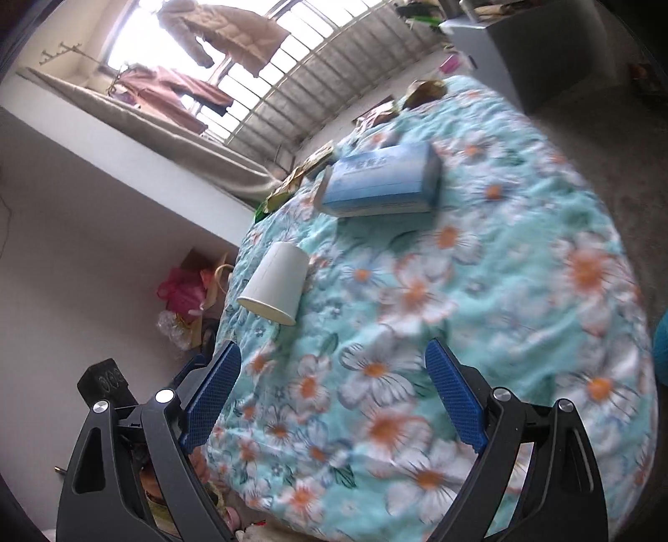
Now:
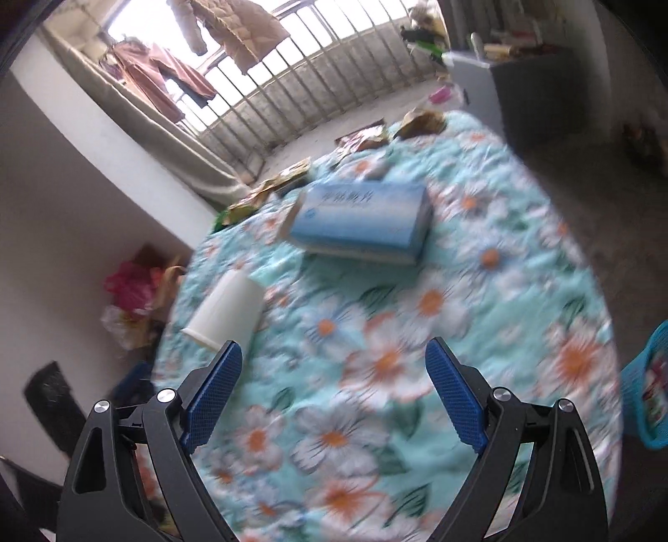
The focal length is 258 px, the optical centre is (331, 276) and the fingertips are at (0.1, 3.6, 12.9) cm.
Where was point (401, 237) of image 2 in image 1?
[412, 186]
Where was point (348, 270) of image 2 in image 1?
[375, 225]
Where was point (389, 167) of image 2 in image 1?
[400, 134]
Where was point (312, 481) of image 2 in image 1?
[358, 414]
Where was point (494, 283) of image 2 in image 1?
[500, 212]
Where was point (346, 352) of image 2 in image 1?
[381, 292]
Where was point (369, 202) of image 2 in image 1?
[385, 164]
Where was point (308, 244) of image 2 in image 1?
[339, 210]
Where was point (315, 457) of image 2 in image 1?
[359, 391]
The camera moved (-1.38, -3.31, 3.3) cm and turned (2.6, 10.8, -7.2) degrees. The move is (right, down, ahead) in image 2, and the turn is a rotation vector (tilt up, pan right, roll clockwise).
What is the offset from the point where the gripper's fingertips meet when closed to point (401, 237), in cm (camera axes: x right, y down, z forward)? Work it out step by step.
Same point in image 1: (412, 186)
Lens distortion: too large to triangulate
Estimated depth: about 19.8 cm
Right of the camera: about 5.6 cm
Down from the camera: about -3.0 cm
Offset = (right, down, depth) - fingertips = (5.6, -3.0, 19.8) - (0.1, 3.6, 12.9) = (5.5, -6.6, 6.9) cm
Between the fingers? no
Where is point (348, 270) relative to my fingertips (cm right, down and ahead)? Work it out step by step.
Same point in image 1: (375, 225)
Lens distortion: small
Corrected for the turn = (375, 225) rotated by (-2.6, -10.8, 7.2) degrees = (331, 241)
Shift in y = 241 - 270 = -29 px
Pixels from centre = 241 - 276 = -35 px
Depth = (focal length * move down - pixels from centre * move ahead) / shift = (258 * (-3.31) - (-35) * 3.3) / (-29) = (-853.98 - (-115.5)) / (-29) = -738.48 / (-29) = 25.5 cm
Right of the camera = (x - centre x) * depth / focal length = (348 - 331) * 25.5 / 258 = 1.7 cm
Down from the camera = (y - centre y) * depth / focal length = (270 - 276) * 25.5 / 258 = -0.6 cm
Offset = (right, down, depth) - fingertips = (1.7, -0.6, 25.5) - (0.1, 3.6, 12.9) = (1.6, -4.2, 12.6) cm
Between the fingers? no
